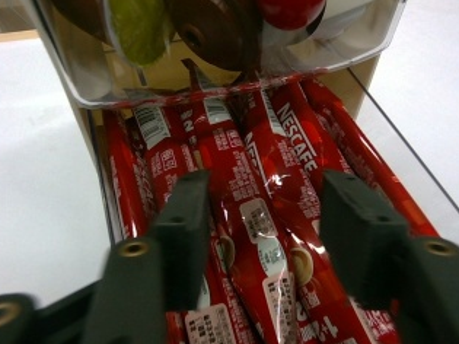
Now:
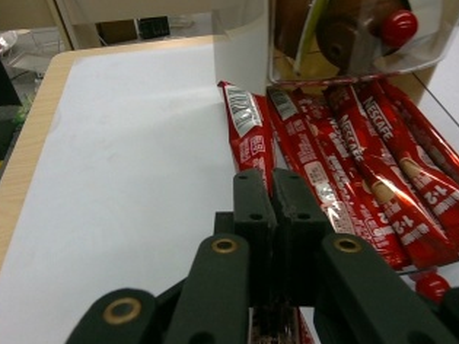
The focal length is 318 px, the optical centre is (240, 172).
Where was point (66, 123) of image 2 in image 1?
out of view
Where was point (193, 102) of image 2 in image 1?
hidden
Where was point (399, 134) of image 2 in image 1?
[326, 164]
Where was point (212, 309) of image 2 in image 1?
on the gripper
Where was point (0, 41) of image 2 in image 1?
out of view
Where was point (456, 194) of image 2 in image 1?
hidden
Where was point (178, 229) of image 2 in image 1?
hidden
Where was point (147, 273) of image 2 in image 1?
out of view
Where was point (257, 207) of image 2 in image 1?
on the gripper
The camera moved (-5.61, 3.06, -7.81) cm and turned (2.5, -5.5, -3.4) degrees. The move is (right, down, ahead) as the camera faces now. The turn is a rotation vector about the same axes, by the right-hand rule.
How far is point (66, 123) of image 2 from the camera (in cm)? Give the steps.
In image 1: out of view, so can't triangulate
Depth ≈ 33.7 cm
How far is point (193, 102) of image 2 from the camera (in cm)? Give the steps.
In image 1: hidden, so can't triangulate
Depth ≈ 36.2 cm
